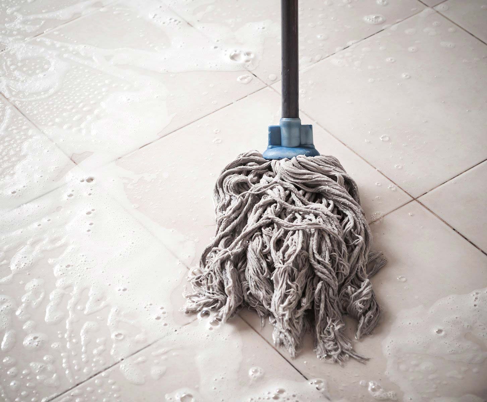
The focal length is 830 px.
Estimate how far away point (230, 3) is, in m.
1.471
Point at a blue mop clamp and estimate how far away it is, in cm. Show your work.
Location: (290, 140)
Edges: (267, 145), (312, 135)
Apparent size = sqrt((312 - 267)^2 + (145 - 135)^2) = 46 px
True size: about 6.3 cm
Depth = focal length * true size / apparent size = 830 * 6.3 / 46 = 113.7 cm
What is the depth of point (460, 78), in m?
1.314
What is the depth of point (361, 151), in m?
1.223
